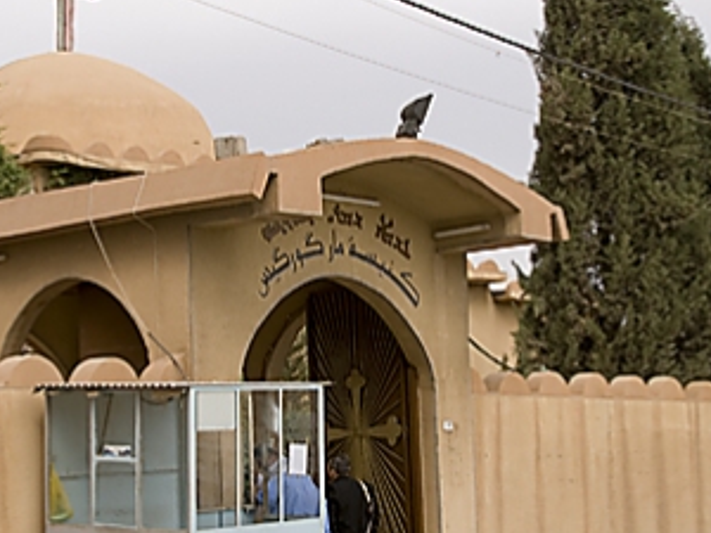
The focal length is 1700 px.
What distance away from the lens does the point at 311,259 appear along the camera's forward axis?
47.9 feet

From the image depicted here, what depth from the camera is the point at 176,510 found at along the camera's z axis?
11869mm

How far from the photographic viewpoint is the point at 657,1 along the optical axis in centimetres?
2633

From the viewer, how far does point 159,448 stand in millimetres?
12049

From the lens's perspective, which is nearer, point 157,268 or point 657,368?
point 157,268

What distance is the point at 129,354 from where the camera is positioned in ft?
56.5

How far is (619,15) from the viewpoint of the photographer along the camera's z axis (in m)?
26.1

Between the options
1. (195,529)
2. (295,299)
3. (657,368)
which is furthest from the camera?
(657,368)

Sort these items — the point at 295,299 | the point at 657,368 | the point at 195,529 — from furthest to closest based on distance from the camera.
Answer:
the point at 657,368
the point at 295,299
the point at 195,529

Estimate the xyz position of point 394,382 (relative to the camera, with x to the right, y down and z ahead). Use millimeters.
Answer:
(372, 1106, 16177)

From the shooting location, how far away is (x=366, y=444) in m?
16.4

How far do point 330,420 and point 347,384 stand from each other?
39 cm

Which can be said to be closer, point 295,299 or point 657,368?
point 295,299

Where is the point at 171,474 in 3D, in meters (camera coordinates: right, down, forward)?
(-1.30, 1.47, 11.94)

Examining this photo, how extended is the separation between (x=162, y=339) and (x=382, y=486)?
3.63 meters

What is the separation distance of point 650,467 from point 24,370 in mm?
8499

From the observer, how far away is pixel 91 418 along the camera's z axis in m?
12.5

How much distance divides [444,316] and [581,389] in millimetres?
2932

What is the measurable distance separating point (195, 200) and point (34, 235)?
205cm

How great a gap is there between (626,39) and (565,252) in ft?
11.2

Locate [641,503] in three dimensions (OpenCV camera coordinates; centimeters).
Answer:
(315, 261, 1878)

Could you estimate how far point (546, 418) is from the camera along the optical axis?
17.5 metres

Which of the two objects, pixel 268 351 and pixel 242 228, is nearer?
pixel 242 228
